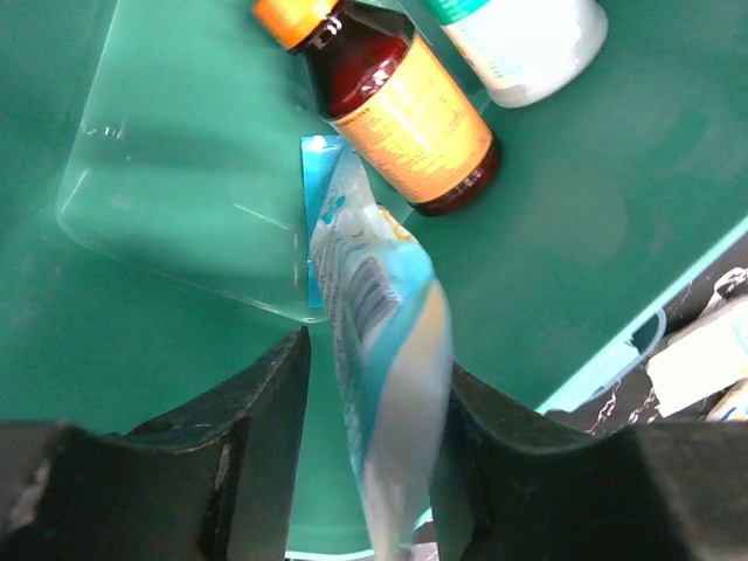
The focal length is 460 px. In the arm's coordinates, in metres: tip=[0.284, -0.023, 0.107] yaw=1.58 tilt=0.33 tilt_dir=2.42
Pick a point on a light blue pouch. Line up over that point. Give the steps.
Light blue pouch: pixel (382, 295)
Spot straight below the gripper: (360, 341)
Offset right in the image: about -0.001 m
Offset up in the image: about 0.043 m
Image right, in the arm's axes = (cos(yaw), sin(yaw)) = (cos(1.58), sin(1.58)) = (-0.009, 1.000)
Image up, in the arm's axes = (-sin(yaw), cos(yaw)) = (-1.000, -0.009)
Move = offset right * image right + offset up * image up = -0.001 * (-0.009, 1.000) + 0.043 * (-1.000, -0.009) = (-0.043, -0.001) m
New position = tip + move = (0.284, -0.023) + (-0.043, -0.001) = (0.241, -0.024) m
Distance to move = sqrt((-0.043)^2 + (-0.001)^2) = 0.043 m
Already lined up (within 0.02 m)? 0.043 >= 0.02, so no
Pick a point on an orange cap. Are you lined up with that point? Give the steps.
Orange cap: pixel (289, 20)
Spot straight below the gripper: (360, 341)
Offset right in the image: about -0.009 m
Offset up in the image: about 0.087 m
Image right, in the arm's axes = (cos(yaw), sin(yaw)) = (cos(1.58), sin(1.58)) = (-0.009, 1.000)
Image up, in the arm's axes = (-sin(yaw), cos(yaw)) = (-1.000, -0.009)
Move = offset right * image right + offset up * image up = -0.009 * (-0.009, 1.000) + 0.087 * (-1.000, -0.009) = (-0.087, -0.010) m
New position = tip + move = (0.284, -0.023) + (-0.087, -0.010) = (0.197, -0.033) m
Distance to move = sqrt((-0.087)^2 + (-0.010)^2) = 0.088 m
Lined up (within 0.02 m)? 0.088 >= 0.02, so no
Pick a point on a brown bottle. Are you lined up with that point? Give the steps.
Brown bottle: pixel (386, 92)
Spot straight below the gripper: (360, 341)
Offset right in the image: about 0.019 m
Offset up in the image: about 0.067 m
Image right, in the arm's axes = (cos(yaw), sin(yaw)) = (cos(1.58), sin(1.58)) = (-0.009, 1.000)
Image up, in the arm's axes = (-sin(yaw), cos(yaw)) = (-1.000, -0.009)
Move = offset right * image right + offset up * image up = 0.019 * (-0.009, 1.000) + 0.067 * (-1.000, -0.009) = (-0.067, 0.018) m
New position = tip + move = (0.284, -0.023) + (-0.067, 0.018) = (0.217, -0.005) m
Distance to move = sqrt((-0.067)^2 + 0.018^2) = 0.069 m
Lined up (within 0.02 m)? 0.069 >= 0.02, so no
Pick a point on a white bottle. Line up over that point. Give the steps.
White bottle: pixel (526, 47)
Spot straight below the gripper: (360, 341)
Offset right in the image: about 0.065 m
Offset up in the image: about 0.078 m
Image right, in the arm's axes = (cos(yaw), sin(yaw)) = (cos(1.58), sin(1.58)) = (-0.009, 1.000)
Image up, in the arm's axes = (-sin(yaw), cos(yaw)) = (-1.000, -0.009)
Move = offset right * image right + offset up * image up = 0.065 * (-0.009, 1.000) + 0.078 * (-1.000, -0.009) = (-0.079, 0.064) m
New position = tip + move = (0.284, -0.023) + (-0.079, 0.064) = (0.205, 0.041) m
Distance to move = sqrt((-0.079)^2 + 0.064^2) = 0.102 m
Already lined up (within 0.02 m)? 0.102 >= 0.02, so no
